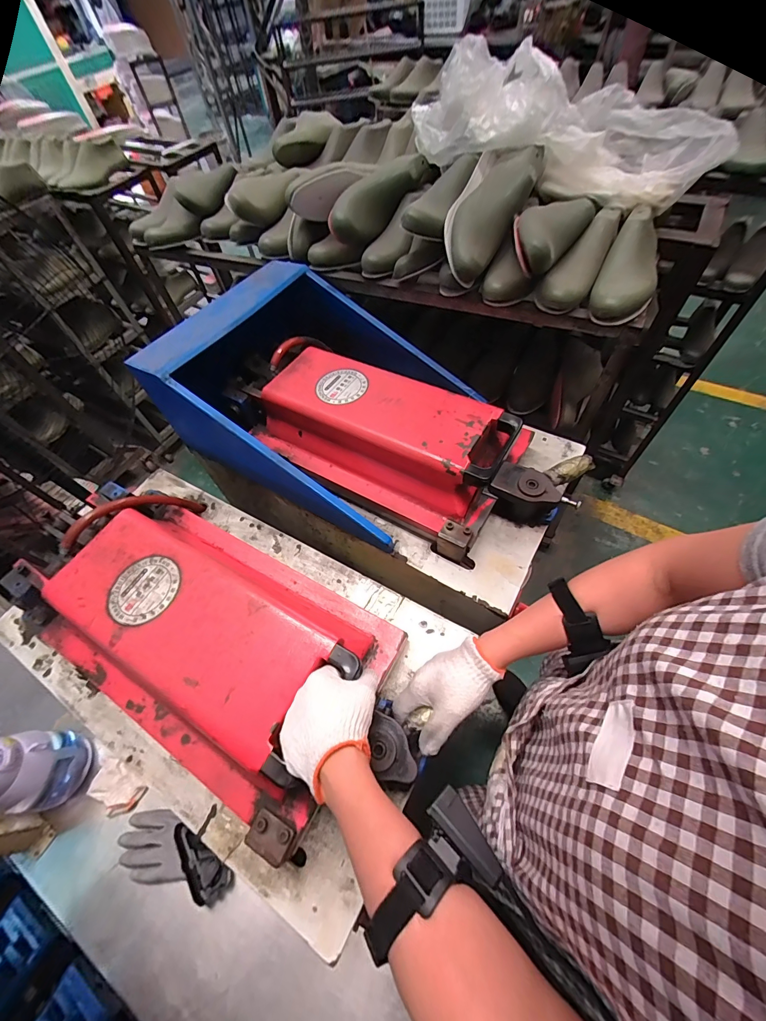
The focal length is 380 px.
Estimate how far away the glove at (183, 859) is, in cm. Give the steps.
Edge pixels: (129, 819), (222, 900)
True size: about 18.8 cm
Size in the image = sqrt((222 - 129)^2 + (900 - 819)^2) = 123 px
Distance = focal length * true size / size in the image = 380 * 18.8 / 123 = 58.1 cm
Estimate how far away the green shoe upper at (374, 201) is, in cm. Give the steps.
Edge pixels: (418, 153), (341, 242)
True size: about 24.2 cm
Size in the image = sqrt((418 - 341)^2 + (242 - 153)^2) = 118 px
Distance = focal length * true size / size in the image = 380 * 24.2 / 118 = 77.9 cm
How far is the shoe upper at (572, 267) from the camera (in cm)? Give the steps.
Edge pixels: (619, 209), (545, 312)
True size: about 22.4 cm
Size in the image = sqrt((619 - 545)^2 + (312 - 209)^2) = 127 px
Distance = focal length * true size / size in the image = 380 * 22.4 / 127 = 67.0 cm
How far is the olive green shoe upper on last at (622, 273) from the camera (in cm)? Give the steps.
Edge pixels: (650, 208), (598, 324)
True size: about 21.7 cm
Size in the image = sqrt((650 - 598)^2 + (324 - 208)^2) = 127 px
Distance = focal length * true size / size in the image = 380 * 21.7 / 127 = 64.9 cm
